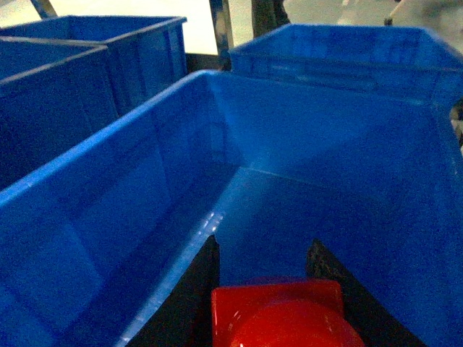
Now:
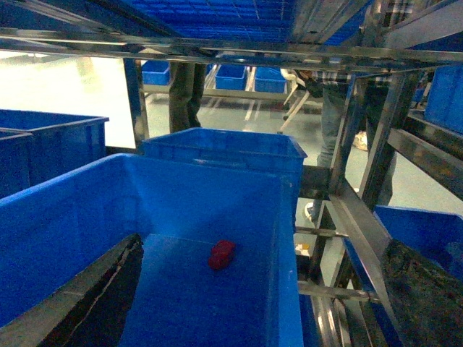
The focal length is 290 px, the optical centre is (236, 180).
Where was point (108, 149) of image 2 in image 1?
[189, 56]
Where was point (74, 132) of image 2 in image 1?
[151, 39]
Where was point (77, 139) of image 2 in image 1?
[155, 47]
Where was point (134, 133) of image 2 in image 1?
[216, 33]
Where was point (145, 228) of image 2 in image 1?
[234, 159]
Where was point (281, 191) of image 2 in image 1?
[438, 131]
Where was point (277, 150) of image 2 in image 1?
[400, 50]
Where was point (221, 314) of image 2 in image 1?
hidden
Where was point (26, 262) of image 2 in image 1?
[112, 213]
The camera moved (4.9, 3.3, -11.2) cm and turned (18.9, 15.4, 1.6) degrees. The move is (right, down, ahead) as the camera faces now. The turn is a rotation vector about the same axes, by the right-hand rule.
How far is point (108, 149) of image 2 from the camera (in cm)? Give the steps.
In image 1: (189, 56)
Lens distortion: small
Without the rotation = (189, 56) rotated by (-18.9, -15.4, -1.6) degrees = (108, 156)
Shift in y = 156 − 149 = 7 px, too small to triangulate
Estimated depth ≈ 104.7 cm
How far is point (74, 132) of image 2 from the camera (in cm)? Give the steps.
In image 1: (151, 39)
Lens distortion: small
Without the rotation = (151, 39) rotated by (-18.9, -15.4, -1.6) degrees = (68, 139)
Shift in y = 139 − 132 = 7 px, too small to triangulate
Estimated depth ≈ 84.3 cm
